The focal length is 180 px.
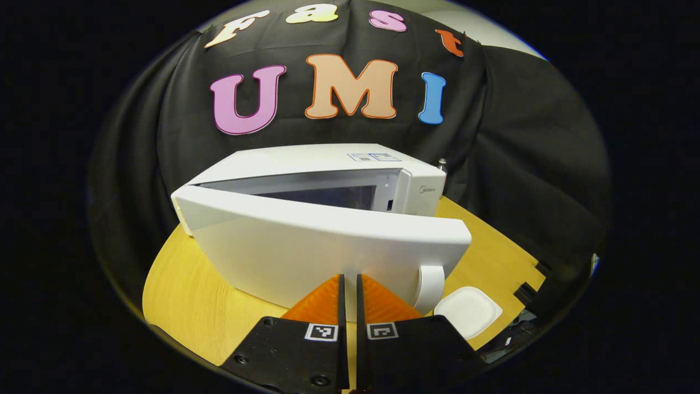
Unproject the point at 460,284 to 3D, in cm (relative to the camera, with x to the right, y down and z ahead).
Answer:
(24.6, 22.0, 29.0)

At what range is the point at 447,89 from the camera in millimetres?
567

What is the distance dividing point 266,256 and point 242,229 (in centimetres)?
3.8

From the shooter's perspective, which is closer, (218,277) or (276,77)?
(218,277)

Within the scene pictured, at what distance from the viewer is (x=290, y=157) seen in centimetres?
28.9

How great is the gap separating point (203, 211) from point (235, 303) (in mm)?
253

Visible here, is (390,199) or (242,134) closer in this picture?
(390,199)

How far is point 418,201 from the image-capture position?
26.8 cm

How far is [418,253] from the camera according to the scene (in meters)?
0.116

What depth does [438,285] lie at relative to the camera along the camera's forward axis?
111 mm

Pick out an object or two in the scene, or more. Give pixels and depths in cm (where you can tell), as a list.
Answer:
- wooden table (184,296)
- white microwave (327,168): 23.6 cm
- white square plate (468,310): 21.8 cm

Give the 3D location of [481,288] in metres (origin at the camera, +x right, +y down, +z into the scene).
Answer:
(0.303, 0.235, 0.266)

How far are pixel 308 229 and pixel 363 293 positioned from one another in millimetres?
64

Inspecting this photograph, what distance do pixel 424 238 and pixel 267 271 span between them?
16.3cm

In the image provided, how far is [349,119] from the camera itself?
0.584 metres

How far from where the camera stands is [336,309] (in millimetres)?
86

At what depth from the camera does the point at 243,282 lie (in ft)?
0.667

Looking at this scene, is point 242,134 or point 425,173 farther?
point 242,134
